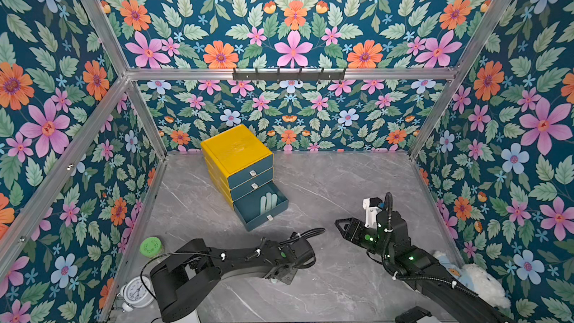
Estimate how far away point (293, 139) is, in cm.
120.3
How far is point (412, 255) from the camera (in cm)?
60.2
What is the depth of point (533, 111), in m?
0.69
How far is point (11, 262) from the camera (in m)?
0.52
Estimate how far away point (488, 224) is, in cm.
85.0
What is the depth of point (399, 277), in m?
0.59
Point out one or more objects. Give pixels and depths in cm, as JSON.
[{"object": "yellow drawer cabinet", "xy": [230, 151], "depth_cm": 93.8}, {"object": "teal top drawer", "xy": [249, 172], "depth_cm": 90.5}, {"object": "green lid small jar", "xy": [151, 247], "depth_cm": 88.5}, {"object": "black hook rail", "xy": [257, 76], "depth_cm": 93.0}]
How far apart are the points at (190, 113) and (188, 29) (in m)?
0.34
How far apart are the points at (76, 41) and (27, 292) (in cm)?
66.4
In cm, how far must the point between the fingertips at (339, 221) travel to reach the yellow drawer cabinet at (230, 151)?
44.3
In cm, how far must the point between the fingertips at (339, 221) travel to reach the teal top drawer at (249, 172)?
33.7
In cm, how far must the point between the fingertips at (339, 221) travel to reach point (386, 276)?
25.7
